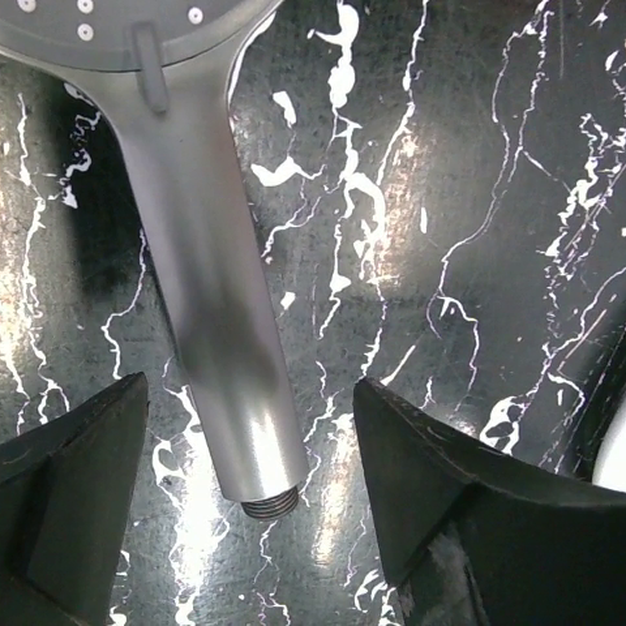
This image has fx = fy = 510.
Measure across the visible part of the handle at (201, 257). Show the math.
Physical size ≈ 12.7 cm
Edge pixels: (157, 65), (258, 501)
Size in pixels = √((258 - 157)² + (501 - 65)²) = 448 px
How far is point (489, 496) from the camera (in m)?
0.070
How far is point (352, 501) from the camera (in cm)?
25.7
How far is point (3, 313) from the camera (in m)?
0.168
